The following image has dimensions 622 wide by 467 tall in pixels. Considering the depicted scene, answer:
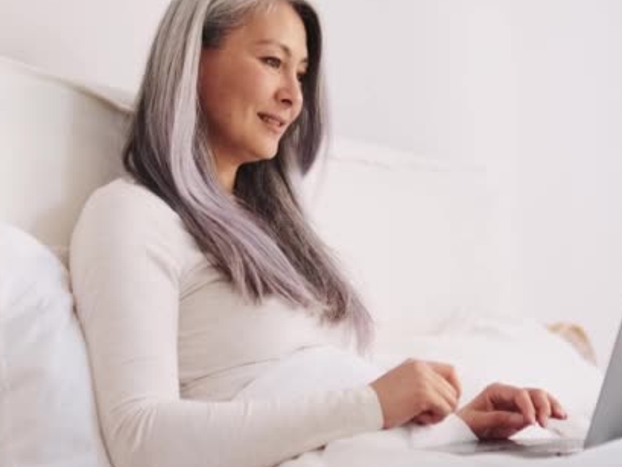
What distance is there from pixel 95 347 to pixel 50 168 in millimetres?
276

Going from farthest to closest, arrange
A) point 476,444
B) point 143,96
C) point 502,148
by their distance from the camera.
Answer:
1. point 502,148
2. point 143,96
3. point 476,444

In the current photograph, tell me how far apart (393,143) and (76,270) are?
4.43 ft

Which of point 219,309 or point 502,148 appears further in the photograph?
point 502,148

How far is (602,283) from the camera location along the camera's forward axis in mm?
3343

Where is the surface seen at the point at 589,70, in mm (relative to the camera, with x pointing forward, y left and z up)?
(3356, -824, 482)

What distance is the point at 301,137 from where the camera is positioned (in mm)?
1749

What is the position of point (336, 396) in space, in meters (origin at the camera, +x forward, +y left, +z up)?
(1.24, -0.03, -0.18)

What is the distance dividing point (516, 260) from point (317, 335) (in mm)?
1576

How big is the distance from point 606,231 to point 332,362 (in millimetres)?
2207

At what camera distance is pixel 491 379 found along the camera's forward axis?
1.65m

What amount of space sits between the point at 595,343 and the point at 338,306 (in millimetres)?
1959

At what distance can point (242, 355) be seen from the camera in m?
1.36

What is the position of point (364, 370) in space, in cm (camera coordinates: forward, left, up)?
(137, -6, -17)

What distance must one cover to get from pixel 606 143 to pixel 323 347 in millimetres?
2216

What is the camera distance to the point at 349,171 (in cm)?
201

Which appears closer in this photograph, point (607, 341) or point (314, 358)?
point (314, 358)

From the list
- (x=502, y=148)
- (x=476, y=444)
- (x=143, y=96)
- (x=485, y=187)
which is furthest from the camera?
(x=502, y=148)

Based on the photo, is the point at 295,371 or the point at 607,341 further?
the point at 607,341

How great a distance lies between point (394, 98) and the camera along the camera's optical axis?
2563mm

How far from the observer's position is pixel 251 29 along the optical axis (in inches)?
62.1

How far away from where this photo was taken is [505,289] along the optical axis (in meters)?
2.46

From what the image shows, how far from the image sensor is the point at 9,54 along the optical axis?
62.9 inches
